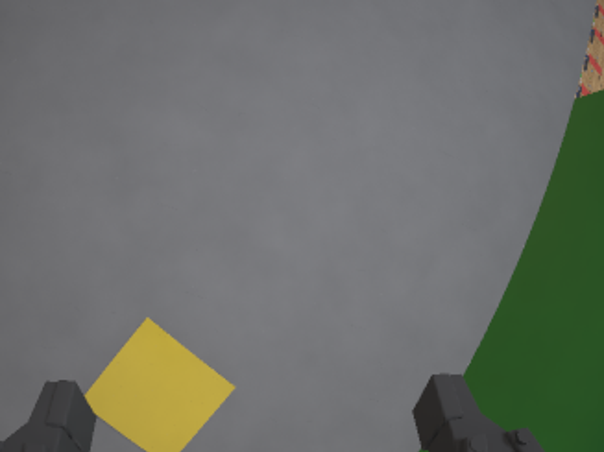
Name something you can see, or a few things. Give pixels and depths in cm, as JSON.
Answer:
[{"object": "tile", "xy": [157, 392], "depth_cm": 33.9}]

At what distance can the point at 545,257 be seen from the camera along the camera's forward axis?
73.7 centimetres

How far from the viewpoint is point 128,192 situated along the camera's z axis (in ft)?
1.136

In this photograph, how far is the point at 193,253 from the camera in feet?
1.179

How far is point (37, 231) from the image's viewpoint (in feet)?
1.051

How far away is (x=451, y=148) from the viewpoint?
44.6 cm

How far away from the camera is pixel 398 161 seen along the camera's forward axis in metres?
0.424

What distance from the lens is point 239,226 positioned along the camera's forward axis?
373 millimetres

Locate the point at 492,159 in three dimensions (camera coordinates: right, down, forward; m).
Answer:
(0.218, -0.079, 0.463)

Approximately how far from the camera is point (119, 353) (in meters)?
0.332
